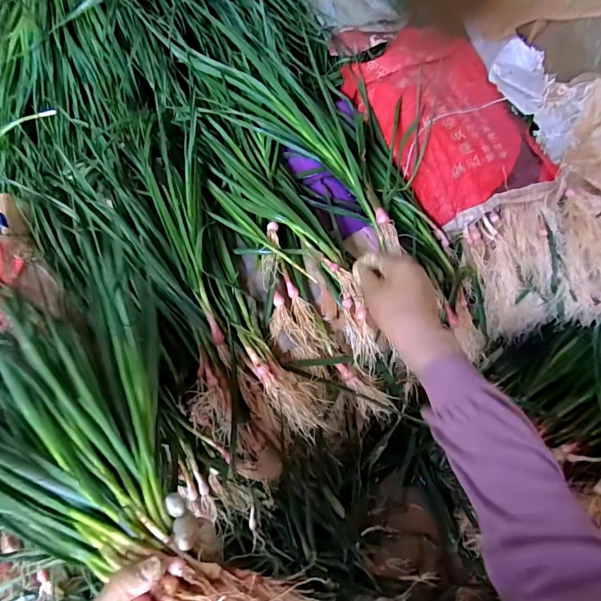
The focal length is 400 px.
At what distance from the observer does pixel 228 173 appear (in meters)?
0.622

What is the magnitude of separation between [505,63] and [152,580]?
0.791 meters

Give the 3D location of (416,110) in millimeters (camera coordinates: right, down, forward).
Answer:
(172, -282, 592)

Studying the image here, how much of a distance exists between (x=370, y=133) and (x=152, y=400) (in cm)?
52.2

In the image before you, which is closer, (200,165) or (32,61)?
(200,165)

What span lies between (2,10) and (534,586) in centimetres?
116.7

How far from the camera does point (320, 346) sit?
52.4 cm

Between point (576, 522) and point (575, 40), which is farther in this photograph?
point (575, 40)

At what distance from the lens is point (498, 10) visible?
636 mm

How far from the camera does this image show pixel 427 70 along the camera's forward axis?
62.9 centimetres

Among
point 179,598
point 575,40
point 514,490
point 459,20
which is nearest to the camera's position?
point 179,598

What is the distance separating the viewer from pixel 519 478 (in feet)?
1.029

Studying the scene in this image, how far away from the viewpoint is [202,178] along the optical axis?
619 mm

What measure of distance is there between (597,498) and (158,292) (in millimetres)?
637

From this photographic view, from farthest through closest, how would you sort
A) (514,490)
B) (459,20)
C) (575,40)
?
(459,20)
(575,40)
(514,490)

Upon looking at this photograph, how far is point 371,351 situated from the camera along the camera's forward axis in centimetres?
51.1

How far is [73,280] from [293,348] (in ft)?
1.094

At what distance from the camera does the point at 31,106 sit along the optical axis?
0.720 metres

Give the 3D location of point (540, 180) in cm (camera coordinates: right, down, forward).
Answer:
(32.9, -16.4, 54.5)

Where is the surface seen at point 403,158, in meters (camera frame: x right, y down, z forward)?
(0.160, -0.220, 0.617)

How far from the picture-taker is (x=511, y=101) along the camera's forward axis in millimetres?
621

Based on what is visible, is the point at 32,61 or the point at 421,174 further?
the point at 32,61
